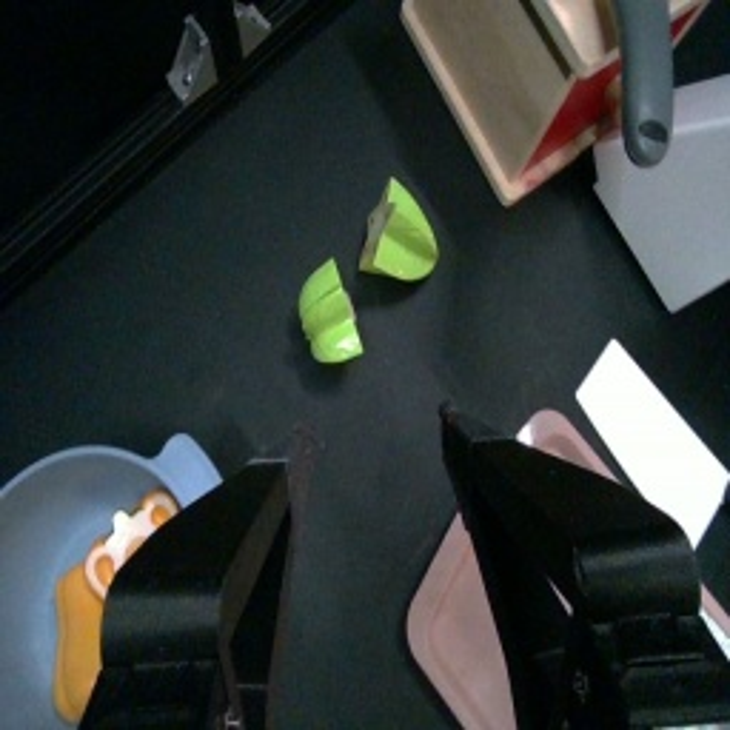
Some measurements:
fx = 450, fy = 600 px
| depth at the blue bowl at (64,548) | 23.8 cm |
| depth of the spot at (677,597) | 7.2 cm |
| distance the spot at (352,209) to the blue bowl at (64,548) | 22.8 cm |
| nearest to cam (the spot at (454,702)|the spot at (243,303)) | the spot at (454,702) |
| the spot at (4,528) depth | 21.3 cm |
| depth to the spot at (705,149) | 24.9 cm |
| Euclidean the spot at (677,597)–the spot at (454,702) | 20.4 cm |
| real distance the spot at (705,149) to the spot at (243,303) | 28.0 cm |
